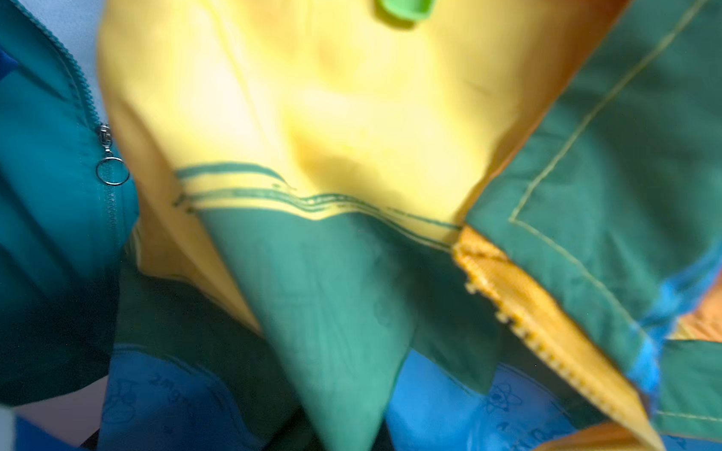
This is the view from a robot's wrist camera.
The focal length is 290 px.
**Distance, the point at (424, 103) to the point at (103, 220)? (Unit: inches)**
9.9 in

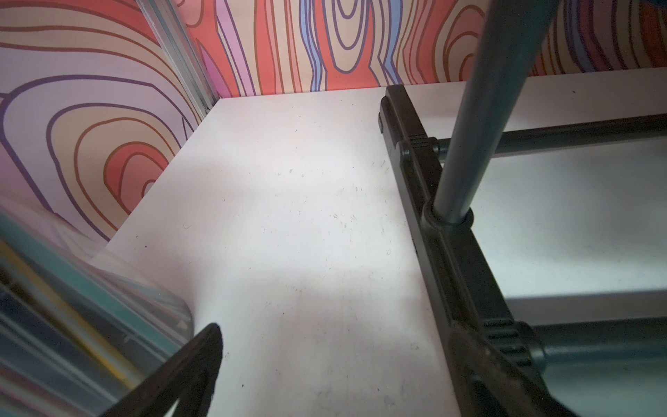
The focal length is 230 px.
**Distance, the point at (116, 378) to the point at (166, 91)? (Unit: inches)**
15.5 in

